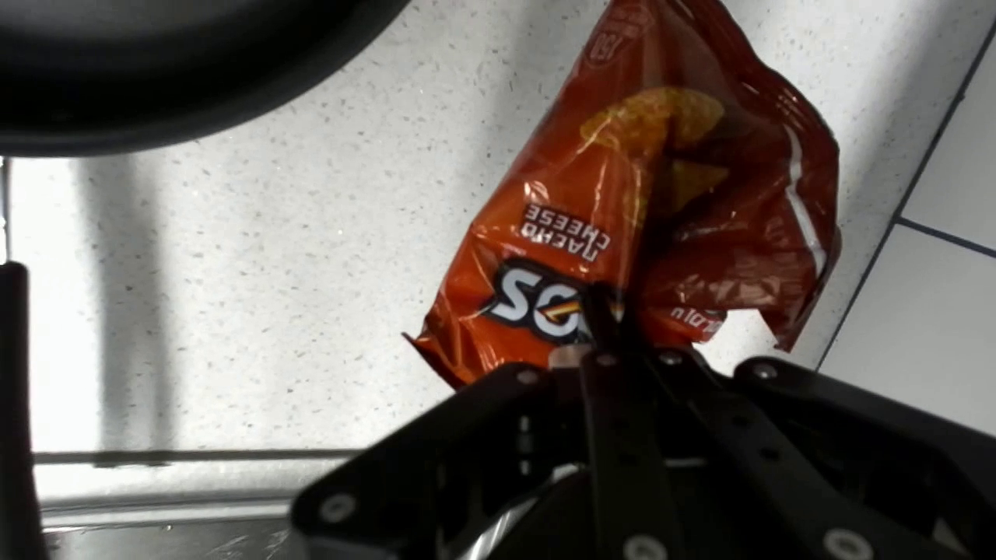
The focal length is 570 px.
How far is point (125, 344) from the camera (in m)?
0.253
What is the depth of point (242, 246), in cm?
25.3
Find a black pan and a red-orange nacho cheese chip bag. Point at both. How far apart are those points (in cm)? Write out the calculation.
Black pan: pixel (133, 75), depth ~ 19.9 cm
Red-orange nacho cheese chip bag: pixel (665, 197), depth ~ 15.2 cm
Gap in the image plane ~ 18.0 cm
Depth gap = 19.9 - 15.2 = 4.7 cm
Distance = sqrt(gap in the image plane**2 + depth gap**2) = sqrt(18.0**2 + 4.7**2) = 18.6 cm
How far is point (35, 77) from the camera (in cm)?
18.9
